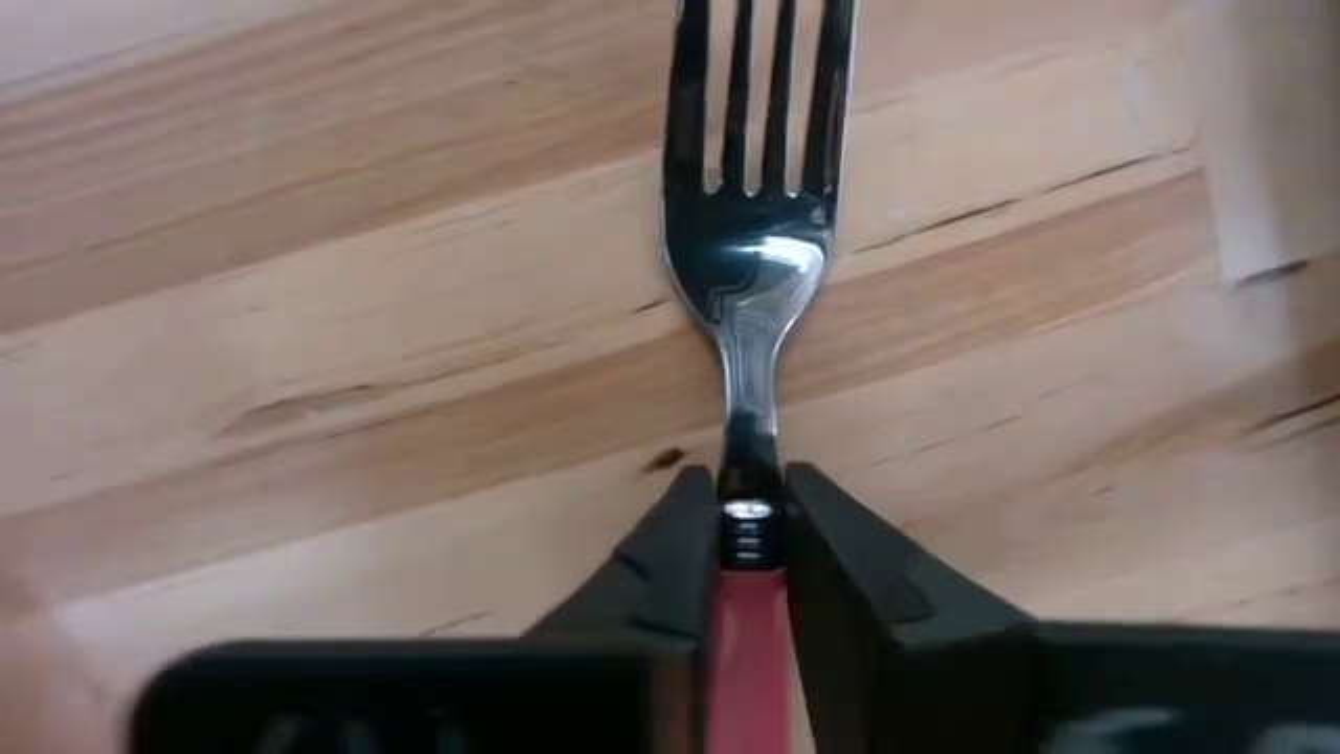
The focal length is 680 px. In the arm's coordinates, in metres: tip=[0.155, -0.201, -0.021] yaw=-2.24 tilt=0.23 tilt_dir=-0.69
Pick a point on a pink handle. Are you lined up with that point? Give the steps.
Pink handle: at (750, 654)
Spot straight below the gripper: (747, 495)
Error right in the image ≈ -0.001 m
Error up in the image ≈ -0.020 m
Image right, in the arm's axes = (cos(yaw), sin(yaw)) = (cos(-2.24), sin(-2.24)) = (-0.620, -0.784)
Image up, in the arm's axes = (-sin(yaw), cos(yaw)) = (0.784, -0.620)
Move = error right × image right + error up × image up = -0.001 × (-0.620, -0.784) + (-0.020) × (0.784, -0.620) = (-0.015, 0.013) m
New position = tip + move = (0.155, -0.201) + (-0.015, 0.013) = (0.140, -0.188) m
Length of the move = √((-0.015)² + 0.013²) = 0.01985 m
Lined up (within 0.02 m)? 0.01985 < 0.02, so yes
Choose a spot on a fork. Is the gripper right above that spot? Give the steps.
Fork: at (758, 231)
Spot straight below the gripper: (747, 495)
Error right in the image ≈ 0.000 m
Error up in the image ≈ 0.041 m
Image right, in the arm's axes = (cos(yaw), sin(yaw)) = (cos(-2.24), sin(-2.24)) = (-0.620, -0.784)
Image up, in the arm's axes = (-sin(yaw), cos(yaw)) = (0.784, -0.620)
Move = error right × image right + error up × image up = 0.000 × (-0.620, -0.784) + 0.041 × (0.784, -0.620) = (0.032, -0.025) m
New position = tip + move = (0.155, -0.201) + (0.032, -0.025) = (0.187, -0.226) m
Length of the move = √(0.032² + (-0.025)²) = 0.041 m
Lined up (within 0.02 m)? 0.041 ≥ 0.02, so no
